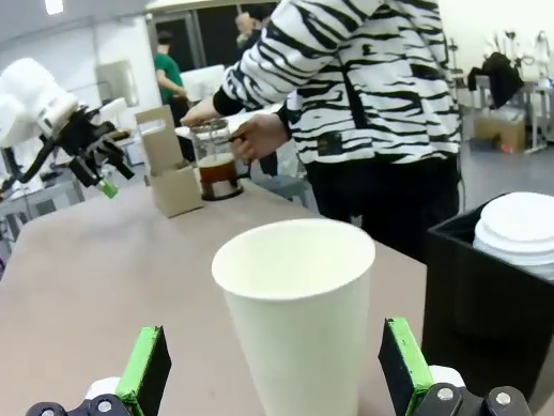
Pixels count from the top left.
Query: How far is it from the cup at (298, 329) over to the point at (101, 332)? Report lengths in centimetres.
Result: 35.5 centimetres.
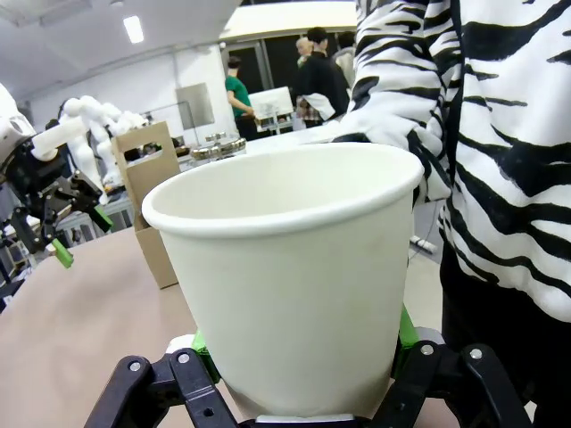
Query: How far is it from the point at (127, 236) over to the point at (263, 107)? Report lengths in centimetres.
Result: 457.5 centimetres.
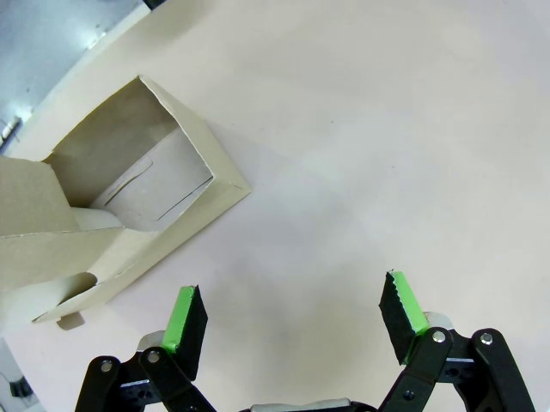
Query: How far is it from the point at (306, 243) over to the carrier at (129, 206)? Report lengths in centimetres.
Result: 15.9 centimetres.
